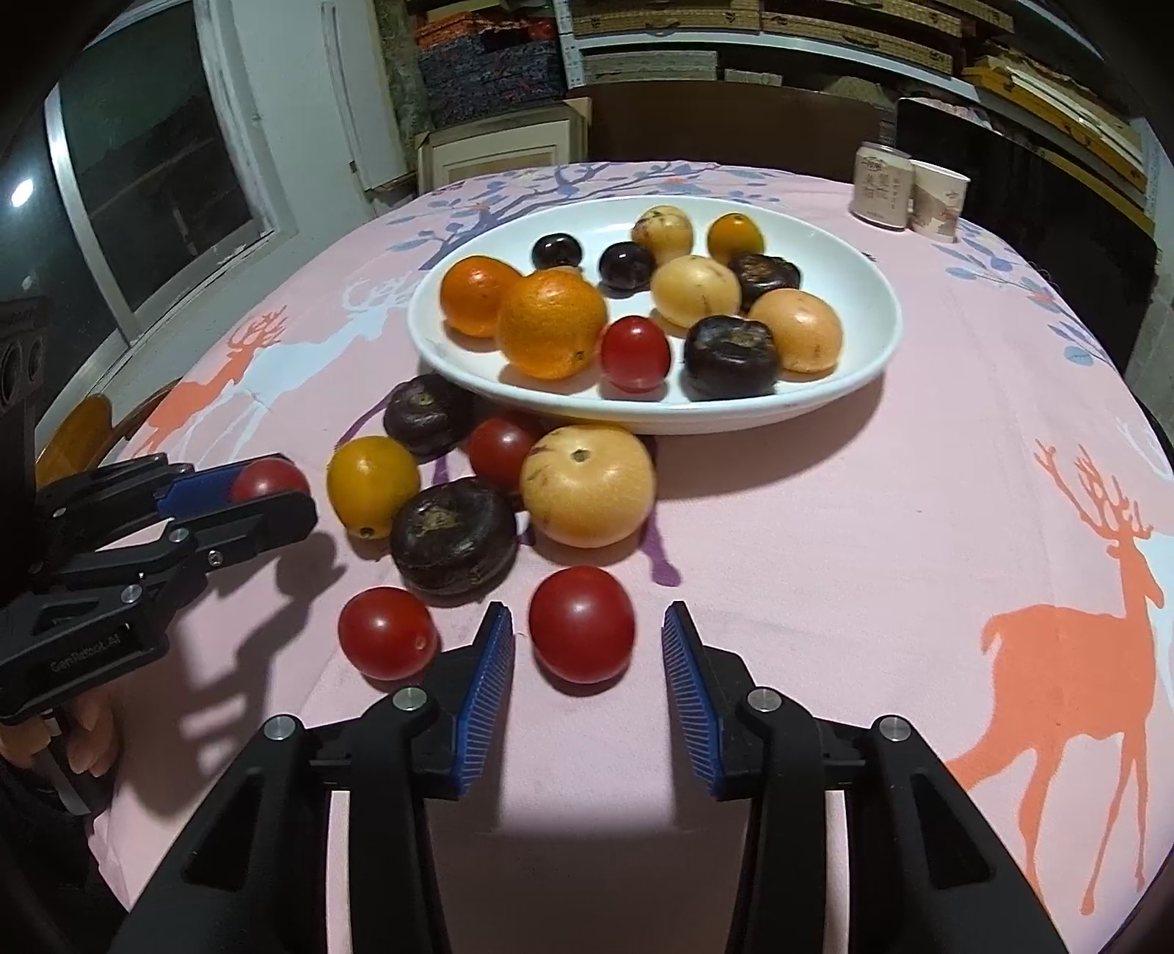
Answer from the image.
### Starting your eye at the yellow fruit @ x=373, y=475 in the image and moving it to the red tomato @ x=580, y=610, does your gaze move left or right?
right

### From the camera's view, the space between the red tomato @ x=580, y=610 and the yellow fruit @ x=373, y=475 lies on which side of the yellow fruit @ x=373, y=475, right or left?
right

### Poking the white oval plate @ x=837, y=273 so it moves toward the image's vertical centre line: left or right side?
right

